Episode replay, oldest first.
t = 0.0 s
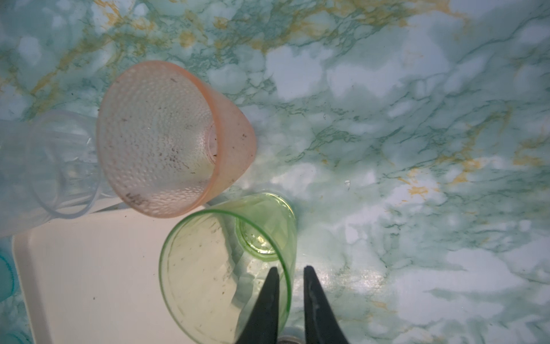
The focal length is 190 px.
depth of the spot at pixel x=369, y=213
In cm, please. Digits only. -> 15.7
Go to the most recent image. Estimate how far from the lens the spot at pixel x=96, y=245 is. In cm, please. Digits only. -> 20.9
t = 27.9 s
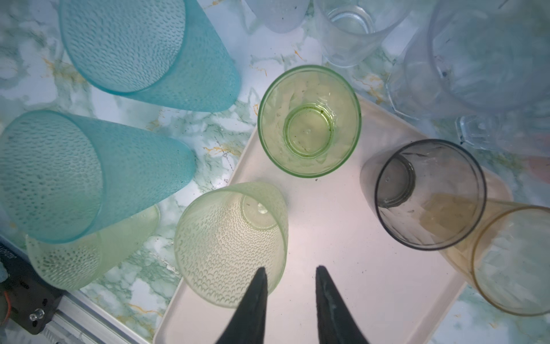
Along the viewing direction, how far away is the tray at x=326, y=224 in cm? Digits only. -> 22.0
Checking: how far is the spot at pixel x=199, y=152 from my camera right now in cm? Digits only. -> 23.1
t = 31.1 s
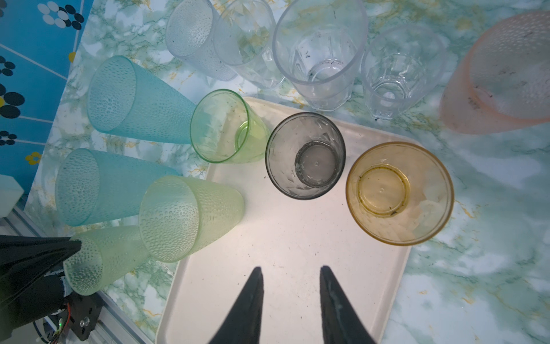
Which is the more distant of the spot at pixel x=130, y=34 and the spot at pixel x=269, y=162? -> spot at pixel x=130, y=34
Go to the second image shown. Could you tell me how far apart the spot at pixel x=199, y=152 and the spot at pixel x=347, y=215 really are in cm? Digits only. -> 18.6
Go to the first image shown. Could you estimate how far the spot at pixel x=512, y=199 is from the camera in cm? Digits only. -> 13.8
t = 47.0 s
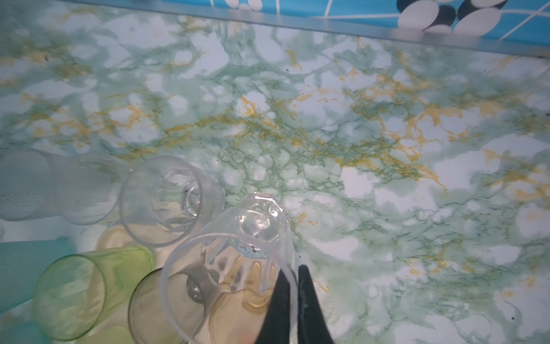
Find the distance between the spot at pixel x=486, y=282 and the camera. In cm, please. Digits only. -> 25.3
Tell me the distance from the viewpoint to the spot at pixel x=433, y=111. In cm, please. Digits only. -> 28.9
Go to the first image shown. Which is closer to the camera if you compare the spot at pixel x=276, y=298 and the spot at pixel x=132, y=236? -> spot at pixel x=276, y=298
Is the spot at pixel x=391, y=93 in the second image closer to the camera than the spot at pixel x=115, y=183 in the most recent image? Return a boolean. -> true
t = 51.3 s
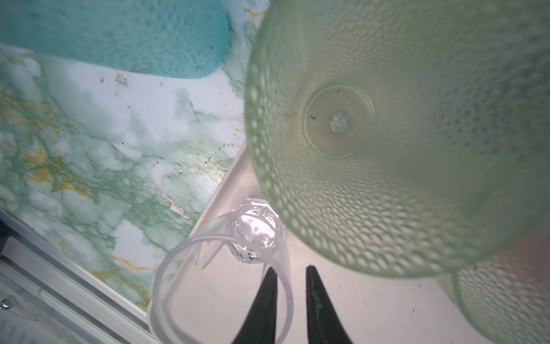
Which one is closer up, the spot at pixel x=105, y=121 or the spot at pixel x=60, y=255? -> spot at pixel x=105, y=121
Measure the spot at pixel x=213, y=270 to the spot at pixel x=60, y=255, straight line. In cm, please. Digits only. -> 14.4
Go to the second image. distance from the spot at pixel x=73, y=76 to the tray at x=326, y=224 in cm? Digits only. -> 35.1
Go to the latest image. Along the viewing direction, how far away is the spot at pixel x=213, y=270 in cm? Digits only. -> 16.6
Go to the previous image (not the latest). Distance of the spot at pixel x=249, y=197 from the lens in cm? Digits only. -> 27.6
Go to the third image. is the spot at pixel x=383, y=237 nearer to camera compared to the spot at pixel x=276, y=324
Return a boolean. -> true
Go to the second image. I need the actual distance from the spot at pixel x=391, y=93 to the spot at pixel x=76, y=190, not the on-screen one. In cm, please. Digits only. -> 26.5
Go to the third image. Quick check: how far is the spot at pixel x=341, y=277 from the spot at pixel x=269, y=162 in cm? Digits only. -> 15.3
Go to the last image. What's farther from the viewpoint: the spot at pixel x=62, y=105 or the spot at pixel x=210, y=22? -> spot at pixel x=62, y=105
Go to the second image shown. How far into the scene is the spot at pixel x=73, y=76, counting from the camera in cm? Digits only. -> 23.7
